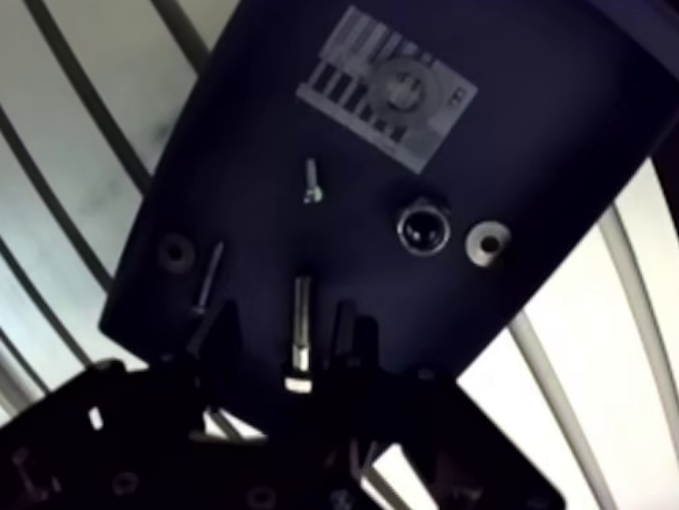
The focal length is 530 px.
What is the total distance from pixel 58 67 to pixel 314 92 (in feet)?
0.37

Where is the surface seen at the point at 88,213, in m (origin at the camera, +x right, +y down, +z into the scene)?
(-0.111, -0.018, 0.212)

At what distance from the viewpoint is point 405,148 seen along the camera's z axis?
17.3 centimetres

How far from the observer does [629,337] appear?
19.3 cm

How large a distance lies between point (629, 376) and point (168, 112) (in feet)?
0.72

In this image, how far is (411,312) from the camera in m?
0.20

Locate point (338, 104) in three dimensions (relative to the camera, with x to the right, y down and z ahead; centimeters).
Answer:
(-0.1, -5.0, 17.0)

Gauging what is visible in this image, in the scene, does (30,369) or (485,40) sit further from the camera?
(30,369)

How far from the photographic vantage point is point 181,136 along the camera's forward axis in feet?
0.52

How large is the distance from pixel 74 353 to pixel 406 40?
0.729ft

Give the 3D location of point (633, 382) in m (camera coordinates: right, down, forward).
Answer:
(0.130, 0.056, 0.202)

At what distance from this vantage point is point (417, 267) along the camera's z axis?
19.0 centimetres

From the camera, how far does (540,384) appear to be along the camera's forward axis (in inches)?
8.52

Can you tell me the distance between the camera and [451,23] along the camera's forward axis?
153mm

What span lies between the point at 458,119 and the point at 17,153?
19.5 centimetres

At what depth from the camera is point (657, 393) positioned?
20.2cm

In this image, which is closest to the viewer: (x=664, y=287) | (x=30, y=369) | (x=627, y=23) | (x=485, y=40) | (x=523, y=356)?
(x=627, y=23)

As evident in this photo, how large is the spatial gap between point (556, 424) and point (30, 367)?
0.29m

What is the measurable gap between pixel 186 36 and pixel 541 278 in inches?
6.01

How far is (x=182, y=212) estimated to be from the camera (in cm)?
19.6

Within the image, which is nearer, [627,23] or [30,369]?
[627,23]

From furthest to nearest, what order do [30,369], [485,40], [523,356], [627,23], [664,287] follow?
[30,369], [523,356], [664,287], [485,40], [627,23]
